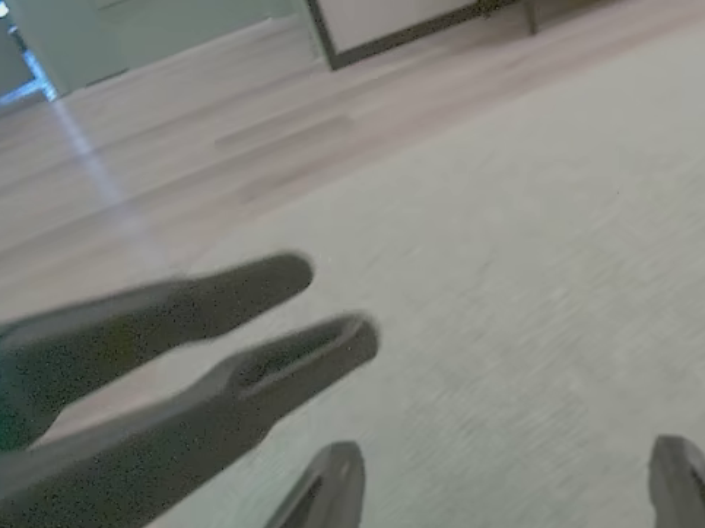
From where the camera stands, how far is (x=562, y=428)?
19.1cm

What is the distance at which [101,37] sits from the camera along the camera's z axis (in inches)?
121.85

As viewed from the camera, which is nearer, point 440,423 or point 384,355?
point 440,423

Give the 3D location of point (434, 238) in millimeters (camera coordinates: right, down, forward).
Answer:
(36, -11, 320)

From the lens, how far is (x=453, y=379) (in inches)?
9.17

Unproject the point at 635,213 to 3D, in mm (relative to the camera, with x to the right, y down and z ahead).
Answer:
(107, -21, 268)

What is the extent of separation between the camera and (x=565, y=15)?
1.939 meters

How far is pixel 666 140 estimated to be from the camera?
1.026 feet

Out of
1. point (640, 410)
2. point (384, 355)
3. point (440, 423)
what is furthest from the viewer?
point (384, 355)

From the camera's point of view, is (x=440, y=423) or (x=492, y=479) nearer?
(x=492, y=479)

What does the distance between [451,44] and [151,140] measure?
873 mm

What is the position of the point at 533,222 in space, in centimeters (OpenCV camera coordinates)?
(7.4, -1.8, 29.5)

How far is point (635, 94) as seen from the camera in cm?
37.7

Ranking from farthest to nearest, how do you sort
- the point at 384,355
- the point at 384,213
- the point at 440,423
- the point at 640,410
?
the point at 384,213
the point at 384,355
the point at 440,423
the point at 640,410

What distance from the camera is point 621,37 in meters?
1.667

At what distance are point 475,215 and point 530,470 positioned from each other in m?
0.158

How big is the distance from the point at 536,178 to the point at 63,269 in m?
1.441

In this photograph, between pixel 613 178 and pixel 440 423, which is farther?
pixel 613 178

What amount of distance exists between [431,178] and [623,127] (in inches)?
3.88

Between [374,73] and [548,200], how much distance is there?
5.917ft

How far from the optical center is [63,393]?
179mm

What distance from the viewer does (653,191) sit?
27.7 cm

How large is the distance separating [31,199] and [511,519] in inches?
85.00
